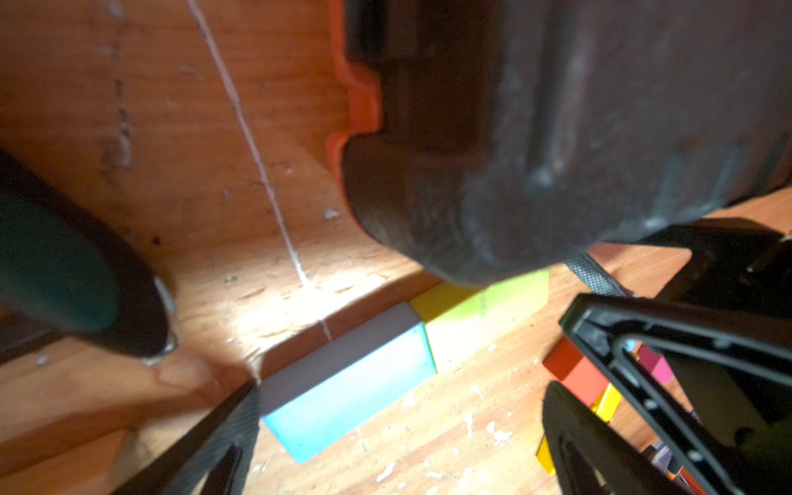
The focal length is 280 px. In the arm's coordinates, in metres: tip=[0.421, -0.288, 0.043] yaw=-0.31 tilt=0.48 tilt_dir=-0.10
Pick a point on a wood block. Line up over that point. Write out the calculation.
Wood block: at (468, 317)
Going straight down, the gripper lands at: (391, 379)
Offset right in the picture ≈ 0.033 m
Offset up in the picture ≈ 0.016 m
Picture right, in the arm's axes = (cos(yaw), sin(yaw)) = (cos(-0.31), sin(-0.31)) = (0.952, -0.305)
Picture up, in the arm's axes = (-sin(yaw), cos(yaw)) = (0.305, 0.952)
Move = offset right * picture right + offset up * picture up = 0.033 * (0.952, -0.305) + 0.016 * (0.305, 0.952) = (0.036, 0.005) m
Target = tip + move = (0.421, -0.288) + (0.036, 0.005) = (0.457, -0.283) m
Length of the move = sqrt(0.036^2 + 0.005^2) = 0.036 m
Lined up before moving (within 0.02 m)? 0.036 >= 0.02, so no
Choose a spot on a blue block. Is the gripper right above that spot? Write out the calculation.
Blue block: at (323, 396)
Going straight down, the gripper lands at: (391, 379)
Offset right in the picture ≈ -0.024 m
Offset up in the picture ≈ 0.004 m
Picture right, in the arm's axes = (cos(yaw), sin(yaw)) = (cos(-0.31), sin(-0.31)) = (0.952, -0.305)
Picture up, in the arm's axes = (-sin(yaw), cos(yaw)) = (0.305, 0.952)
Move = offset right * picture right + offset up * picture up = -0.024 * (0.952, -0.305) + 0.004 * (0.305, 0.952) = (-0.022, 0.011) m
Target = tip + move = (0.421, -0.288) + (-0.022, 0.011) = (0.399, -0.277) m
Length of the move = sqrt((-0.022)^2 + 0.011^2) = 0.025 m
Lined up (within 0.02 m)? 0.025 >= 0.02, so no
